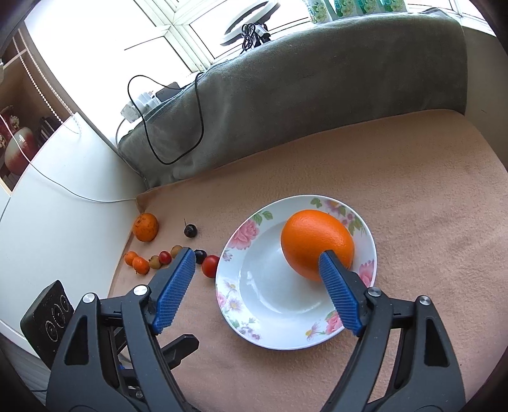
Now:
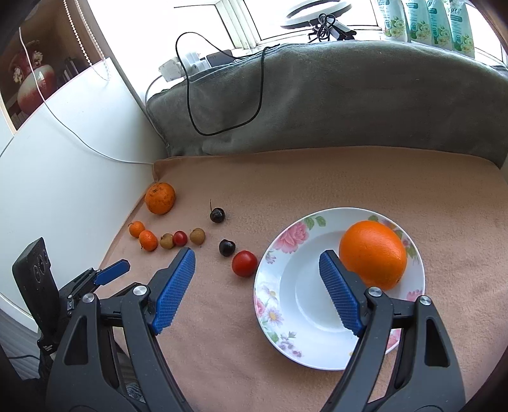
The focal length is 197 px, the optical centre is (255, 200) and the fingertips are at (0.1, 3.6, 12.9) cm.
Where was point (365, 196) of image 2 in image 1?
[313, 182]
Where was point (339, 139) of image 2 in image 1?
[281, 137]
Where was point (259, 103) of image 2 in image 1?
[202, 126]
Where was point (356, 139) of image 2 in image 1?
[297, 132]
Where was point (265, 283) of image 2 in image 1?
[225, 278]
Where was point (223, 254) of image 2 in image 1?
[198, 262]
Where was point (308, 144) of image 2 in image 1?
[255, 148]
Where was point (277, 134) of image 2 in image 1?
[226, 148]
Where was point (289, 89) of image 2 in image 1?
[223, 106]
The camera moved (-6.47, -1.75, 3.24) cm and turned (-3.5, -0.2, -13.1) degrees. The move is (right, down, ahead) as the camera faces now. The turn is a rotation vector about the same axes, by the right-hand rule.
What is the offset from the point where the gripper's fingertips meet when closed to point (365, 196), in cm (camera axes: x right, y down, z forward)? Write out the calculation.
In image 1: (313, 182)
Lens distortion: too large to triangulate
Depth by eye ~ 24.8 cm
Right of the camera ~ 15.6 cm
Down from the camera ~ -0.6 cm
Offset = (right, down, depth) - fingertips = (15.6, -0.6, 24.8) - (0.1, 3.6, 12.9) = (15.5, -4.2, 11.9) cm
Between the fingers? no
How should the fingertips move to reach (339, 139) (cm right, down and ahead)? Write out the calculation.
In image 1: (281, 137)
Lens distortion: too large to triangulate
Depth by eye ~ 29.2 cm
Right of the camera ~ 13.8 cm
Down from the camera ~ -10.0 cm
Offset = (right, down, depth) - fingertips = (13.8, -10.0, 29.2) - (0.1, 3.6, 12.9) = (13.7, -13.6, 16.3) cm
Between the fingers? no
